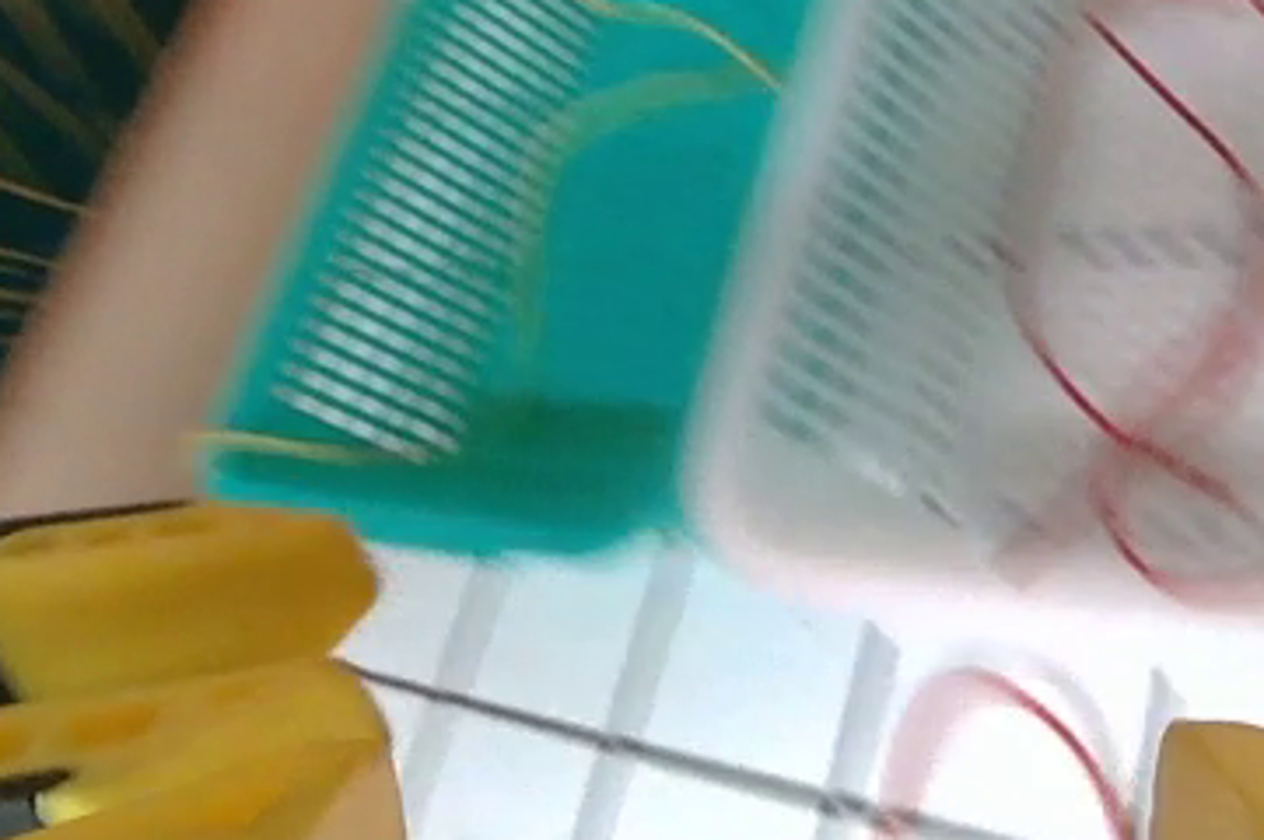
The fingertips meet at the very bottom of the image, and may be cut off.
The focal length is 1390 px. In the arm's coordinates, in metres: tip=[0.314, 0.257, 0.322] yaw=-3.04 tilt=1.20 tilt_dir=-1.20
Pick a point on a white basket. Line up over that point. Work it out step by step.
White basket: at (891, 449)
Going straight down, the gripper lands: below the picture
Error right in the picture: about -0.127 m
Error up in the picture: about 0.200 m
Picture right, in the arm's axes = (cos(yaw), sin(yaw)) = (cos(-3.04), sin(-3.04)) = (-0.995, -0.101)
Picture up, in the arm's axes = (-sin(yaw), cos(yaw)) = (0.101, -0.995)
Move = error right * picture right + error up * picture up = -0.127 * (-0.995, -0.101) + 0.200 * (0.101, -0.995) = (0.147, -0.186) m
New position = tip + move = (0.314, 0.257) + (0.147, -0.186) = (0.461, 0.071) m
Length of the move = sqrt(0.147^2 + (-0.186)^2) = 0.237 m
Lined up to begin with (within 0.02 m)? 0.237 >= 0.02, so no
